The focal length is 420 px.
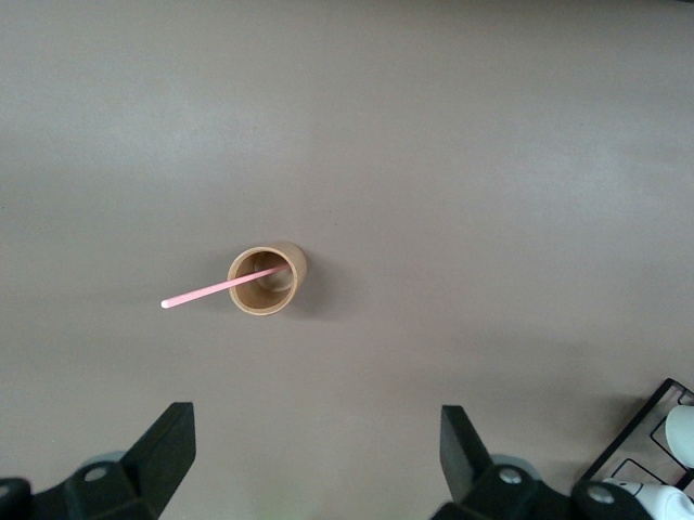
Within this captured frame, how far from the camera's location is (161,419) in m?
0.13

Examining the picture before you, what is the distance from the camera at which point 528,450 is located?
64.7 centimetres

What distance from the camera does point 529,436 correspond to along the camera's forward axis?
2.113 feet

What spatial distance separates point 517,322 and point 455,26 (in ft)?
1.40

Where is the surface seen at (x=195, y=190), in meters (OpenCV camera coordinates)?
(-0.220, -0.102, 0.597)

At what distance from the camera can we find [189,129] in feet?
1.92

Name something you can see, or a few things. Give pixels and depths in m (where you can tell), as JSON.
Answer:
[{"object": "chopstick", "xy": [217, 287], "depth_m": 0.438}, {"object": "tan cup", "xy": [268, 282]}]

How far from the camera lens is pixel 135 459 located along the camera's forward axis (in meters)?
0.11

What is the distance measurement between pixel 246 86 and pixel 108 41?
19.8 centimetres

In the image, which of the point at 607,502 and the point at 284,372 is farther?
the point at 284,372

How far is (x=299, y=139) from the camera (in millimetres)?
588

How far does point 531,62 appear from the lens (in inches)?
22.62

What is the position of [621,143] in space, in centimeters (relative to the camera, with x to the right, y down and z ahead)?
(38.6, -16.8, 58.9)

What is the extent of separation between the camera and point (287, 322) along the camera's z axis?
24.48 inches

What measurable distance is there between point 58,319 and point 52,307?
0.02m

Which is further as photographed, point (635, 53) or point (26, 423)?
point (26, 423)

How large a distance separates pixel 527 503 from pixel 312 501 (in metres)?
0.66

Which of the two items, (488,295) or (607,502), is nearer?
(607,502)
